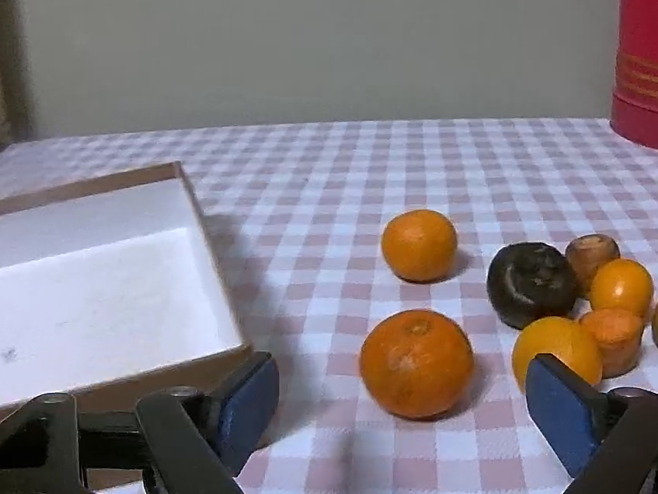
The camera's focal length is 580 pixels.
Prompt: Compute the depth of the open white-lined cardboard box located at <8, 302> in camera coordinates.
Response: 10.8 inches

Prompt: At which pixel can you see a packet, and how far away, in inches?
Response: I can't spot any packet.

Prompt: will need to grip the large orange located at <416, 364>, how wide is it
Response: 1.6 inches

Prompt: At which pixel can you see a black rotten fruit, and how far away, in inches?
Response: <530, 284>, 9.9 inches

